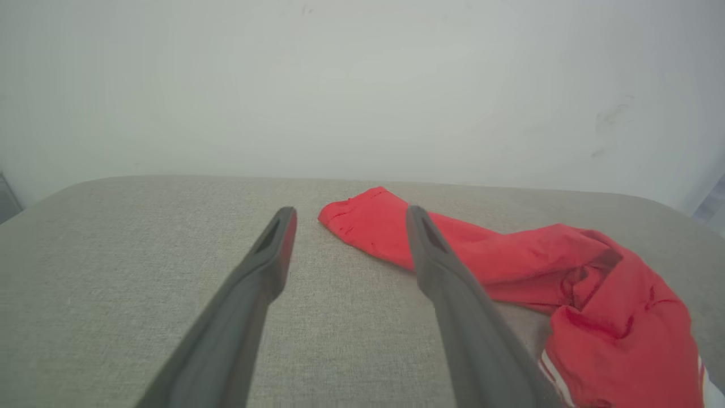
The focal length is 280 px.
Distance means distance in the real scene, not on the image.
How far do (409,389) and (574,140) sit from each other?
756mm

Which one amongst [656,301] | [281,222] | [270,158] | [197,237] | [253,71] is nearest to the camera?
[281,222]

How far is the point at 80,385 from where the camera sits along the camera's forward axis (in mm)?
171

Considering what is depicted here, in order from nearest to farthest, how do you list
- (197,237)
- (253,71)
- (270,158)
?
(197,237), (253,71), (270,158)

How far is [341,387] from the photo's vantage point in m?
0.188

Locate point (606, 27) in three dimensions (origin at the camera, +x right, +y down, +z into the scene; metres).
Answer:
(0.526, -0.358, 0.551)

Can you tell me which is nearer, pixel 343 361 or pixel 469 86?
pixel 343 361

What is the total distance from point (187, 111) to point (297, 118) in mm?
224

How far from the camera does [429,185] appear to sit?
48.1cm

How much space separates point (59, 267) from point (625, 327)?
19.16 inches

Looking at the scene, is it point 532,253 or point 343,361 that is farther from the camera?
point 532,253

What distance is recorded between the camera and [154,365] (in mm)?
188

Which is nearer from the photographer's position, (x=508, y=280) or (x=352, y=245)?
(x=508, y=280)

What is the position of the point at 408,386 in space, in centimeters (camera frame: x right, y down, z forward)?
(3.5, 13.5, 19.1)

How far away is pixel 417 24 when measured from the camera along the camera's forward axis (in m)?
0.523

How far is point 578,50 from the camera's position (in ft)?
1.871

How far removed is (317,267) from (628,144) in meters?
0.891

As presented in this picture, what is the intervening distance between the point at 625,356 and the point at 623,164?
814 millimetres

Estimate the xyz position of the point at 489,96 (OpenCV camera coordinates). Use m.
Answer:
(0.288, -0.221, 0.605)

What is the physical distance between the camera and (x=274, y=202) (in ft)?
1.250

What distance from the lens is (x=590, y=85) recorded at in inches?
24.06

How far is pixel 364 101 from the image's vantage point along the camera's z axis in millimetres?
586

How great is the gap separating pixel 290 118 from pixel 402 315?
480 millimetres
